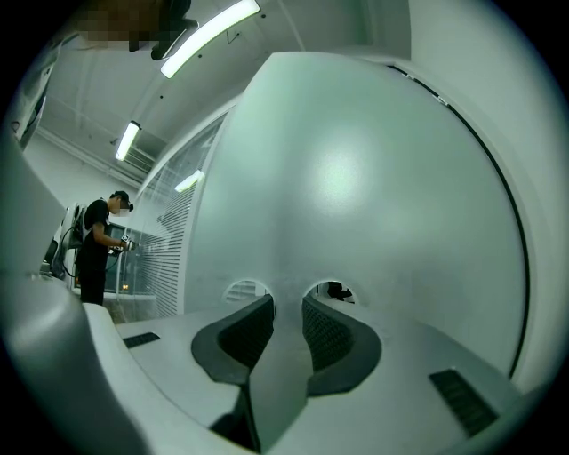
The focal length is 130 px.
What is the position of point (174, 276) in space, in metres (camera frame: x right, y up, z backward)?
(-0.561, -0.248, -0.540)

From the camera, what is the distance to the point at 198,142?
993 millimetres

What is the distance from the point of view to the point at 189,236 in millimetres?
545

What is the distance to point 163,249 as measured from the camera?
2.230 feet

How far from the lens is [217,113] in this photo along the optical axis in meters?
1.05

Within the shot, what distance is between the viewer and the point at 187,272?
1.555 ft

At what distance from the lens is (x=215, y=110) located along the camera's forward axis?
114.5 cm

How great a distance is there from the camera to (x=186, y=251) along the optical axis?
1.738ft

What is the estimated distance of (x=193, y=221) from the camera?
22.41 inches

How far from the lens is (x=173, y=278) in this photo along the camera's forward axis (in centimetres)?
53.9
